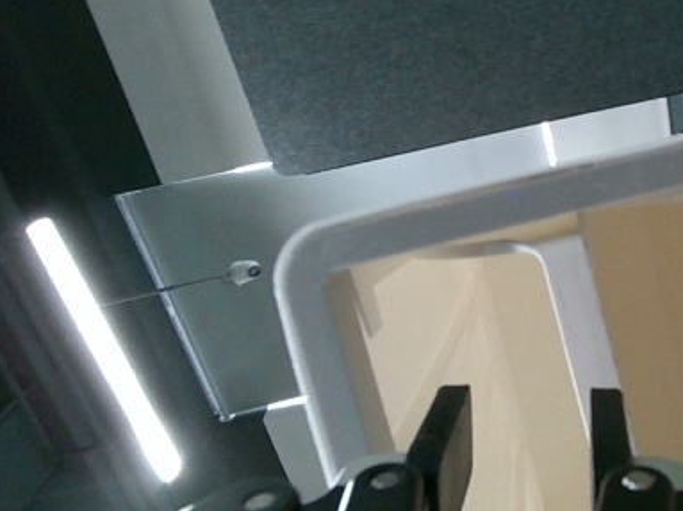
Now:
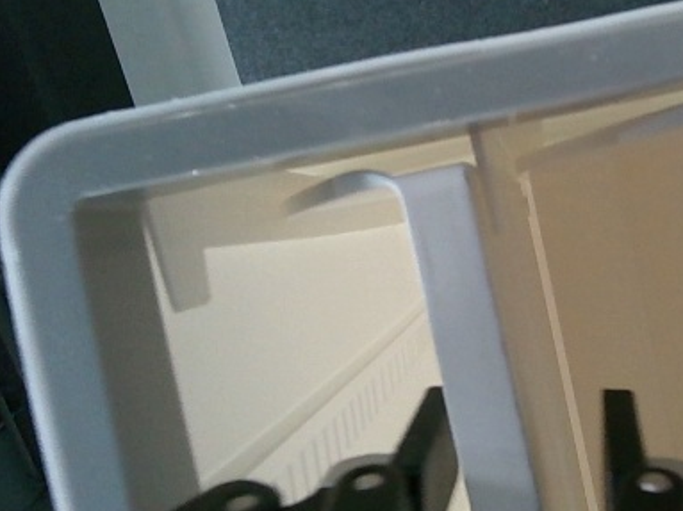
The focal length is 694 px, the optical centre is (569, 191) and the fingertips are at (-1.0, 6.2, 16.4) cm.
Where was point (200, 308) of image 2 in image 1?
[376, 332]
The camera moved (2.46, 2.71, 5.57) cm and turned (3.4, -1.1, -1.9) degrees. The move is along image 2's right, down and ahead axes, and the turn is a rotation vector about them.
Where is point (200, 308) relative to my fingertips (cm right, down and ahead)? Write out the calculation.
Match in image 1: (376, 332)
Lens distortion: small
Corrected for the turn = (376, 332) rotated by (-3.4, 1.1, 1.9) degrees = (382, 368)
Parallax in x = 382 - 200 = 182 px
Pixels from centre = 382 - 569 = -187 px
Depth = (focal length × move right - pixels from centre × move ahead) / parallax = (694 × 2.46 - (-187) × 5.57) / 182 = (1707.24 - (-1041.59)) / 182 = 2748.83 / 182 = 15.1 cm
Right of the camera = (x - centre x) × depth / focal length = (200 - 569) × 15.1 / 694 = -8.0 cm
Down from the camera = (y - centre y) × depth / focal length = (308 - 191) × 15.1 / 694 = 2.5 cm
From the fingertips = (right, down, depth) - fingertips = (-8.0, 2.5, 15.1) - (-1.0, 6.2, 16.4) = (-7.0, -3.7, -1.3) cm
If I closed now, would that point be between the fingertips? no
